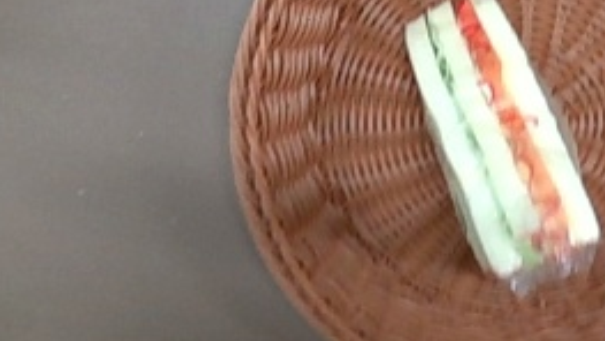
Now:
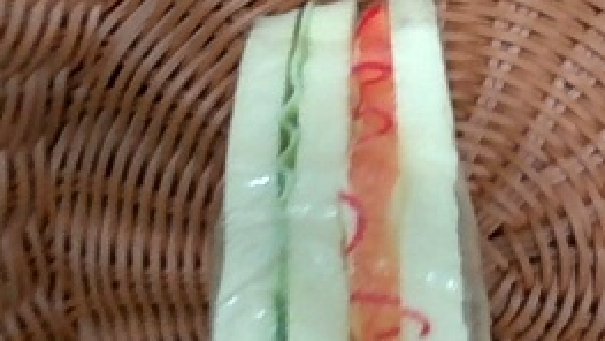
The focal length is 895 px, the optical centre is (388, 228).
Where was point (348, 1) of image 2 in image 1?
[443, 2]
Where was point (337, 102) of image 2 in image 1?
[460, 45]
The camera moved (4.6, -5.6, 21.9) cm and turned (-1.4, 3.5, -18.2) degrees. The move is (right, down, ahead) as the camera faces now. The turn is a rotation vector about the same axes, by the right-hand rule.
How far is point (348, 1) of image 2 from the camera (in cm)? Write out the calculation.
Match in image 1: (443, 2)
Lens distortion: small
Without the rotation = (443, 2) rotated by (1.4, -3.5, 18.2) degrees = (461, 0)
Disparity in x = 461 - 348 = 113 px
Pixels from centre = 461 - 388 = 73 px
Depth = (focal length × move right - pixels from centre × move ahead) / disparity = (895 × 4.6 - 73 × 21.9) / 113 = (4117 - 1598.7) / 113 = 2518.3 / 113 = 22.3 cm
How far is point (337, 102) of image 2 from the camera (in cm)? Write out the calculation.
Match in image 1: (460, 45)
Lens distortion: small
Without the rotation = (460, 45) rotated by (1.4, -3.5, 18.2) degrees = (463, 47)
Disparity in x = 463 - 337 = 126 px
Pixels from centre = 463 - 388 = 75 px
Depth = (focal length × move right - pixels from centre × move ahead) / disparity = (895 × 4.6 - 75 × 21.9) / 126 = (4117 - 1642.5) / 126 = 2474.5 / 126 = 19.6 cm
